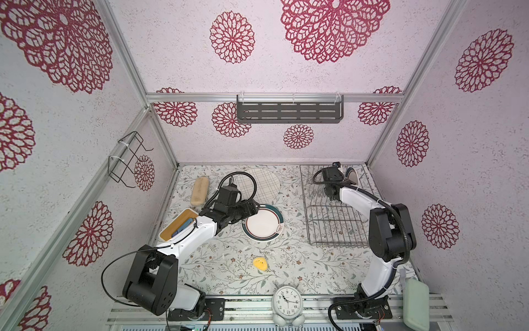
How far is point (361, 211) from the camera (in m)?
0.616
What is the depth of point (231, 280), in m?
0.825
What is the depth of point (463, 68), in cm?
69.6
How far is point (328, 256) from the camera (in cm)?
88.9
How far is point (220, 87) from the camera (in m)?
0.924
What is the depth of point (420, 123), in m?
0.889
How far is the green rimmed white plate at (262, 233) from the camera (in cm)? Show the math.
Physical span ≈ 15.5 cm
Endpoints: (245, 233), (279, 233)
Apparent span = 279 - 245 = 34 px
Focal length ≈ 210 px
Depth = focal length * physical span / apparent span = 210 * 15.5 / 34 = 95.7 cm
